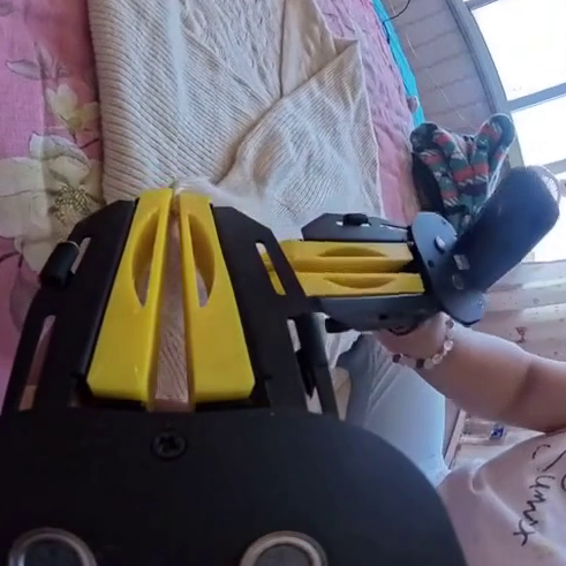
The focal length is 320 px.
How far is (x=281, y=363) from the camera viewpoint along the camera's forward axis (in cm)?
7.5

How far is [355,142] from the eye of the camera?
489 millimetres

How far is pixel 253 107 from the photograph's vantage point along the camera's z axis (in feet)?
0.96

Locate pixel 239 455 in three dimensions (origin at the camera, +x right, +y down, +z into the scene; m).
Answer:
(-0.006, 0.031, 0.055)

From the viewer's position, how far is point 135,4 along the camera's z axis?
15.3 cm

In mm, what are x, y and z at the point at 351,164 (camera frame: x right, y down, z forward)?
(109, -171, 473)

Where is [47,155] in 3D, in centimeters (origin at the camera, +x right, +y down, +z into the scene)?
(-12.9, -6.6, 13.6)

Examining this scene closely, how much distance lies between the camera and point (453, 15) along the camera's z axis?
1.36 m

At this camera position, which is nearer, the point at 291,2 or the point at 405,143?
the point at 291,2

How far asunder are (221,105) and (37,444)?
278 mm

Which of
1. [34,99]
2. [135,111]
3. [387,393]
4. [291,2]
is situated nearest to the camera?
[34,99]

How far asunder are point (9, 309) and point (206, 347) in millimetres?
136

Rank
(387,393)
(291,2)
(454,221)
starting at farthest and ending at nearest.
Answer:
(454,221) > (387,393) > (291,2)

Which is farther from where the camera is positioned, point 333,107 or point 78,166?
point 333,107

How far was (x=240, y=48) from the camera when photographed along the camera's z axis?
0.983 feet

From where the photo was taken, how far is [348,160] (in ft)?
1.52

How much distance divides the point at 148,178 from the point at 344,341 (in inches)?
13.99

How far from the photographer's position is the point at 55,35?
0.13 m

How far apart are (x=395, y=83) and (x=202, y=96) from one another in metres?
0.92

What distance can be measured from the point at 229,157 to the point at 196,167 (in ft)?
0.15

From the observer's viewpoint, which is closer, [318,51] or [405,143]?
[318,51]

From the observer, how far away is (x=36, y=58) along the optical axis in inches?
4.70

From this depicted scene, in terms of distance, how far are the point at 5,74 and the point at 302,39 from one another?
0.43 m
